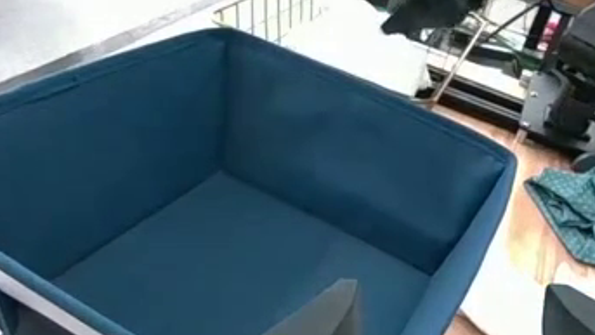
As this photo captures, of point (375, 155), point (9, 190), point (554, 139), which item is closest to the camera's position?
point (9, 190)

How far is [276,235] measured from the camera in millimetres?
504

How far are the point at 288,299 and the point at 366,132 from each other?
6.03 inches

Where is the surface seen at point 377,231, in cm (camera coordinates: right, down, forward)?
(7.2, 5.8, 50.0)

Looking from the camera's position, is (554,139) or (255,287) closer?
(255,287)

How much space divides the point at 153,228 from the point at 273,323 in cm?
13.5

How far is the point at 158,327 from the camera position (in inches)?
15.99

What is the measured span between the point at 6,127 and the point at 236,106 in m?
0.202

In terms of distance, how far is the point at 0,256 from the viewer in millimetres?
273

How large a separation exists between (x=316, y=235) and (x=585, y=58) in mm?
416

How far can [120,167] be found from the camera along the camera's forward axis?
0.456 metres

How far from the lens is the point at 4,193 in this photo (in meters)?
0.378

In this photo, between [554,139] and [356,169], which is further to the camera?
[554,139]

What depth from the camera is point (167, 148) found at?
49.2cm

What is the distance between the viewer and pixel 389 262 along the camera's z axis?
0.493m

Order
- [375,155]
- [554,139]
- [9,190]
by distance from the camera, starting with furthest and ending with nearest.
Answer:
[554,139]
[375,155]
[9,190]

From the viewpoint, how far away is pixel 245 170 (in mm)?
554

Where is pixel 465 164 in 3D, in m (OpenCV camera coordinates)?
(0.135, -0.003, 0.439)

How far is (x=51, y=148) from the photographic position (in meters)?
0.403

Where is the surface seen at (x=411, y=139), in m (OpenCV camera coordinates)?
(0.095, -0.023, 0.462)

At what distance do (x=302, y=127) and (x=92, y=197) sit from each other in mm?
177

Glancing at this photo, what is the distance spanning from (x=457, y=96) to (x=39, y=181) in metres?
0.547

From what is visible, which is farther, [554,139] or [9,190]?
[554,139]
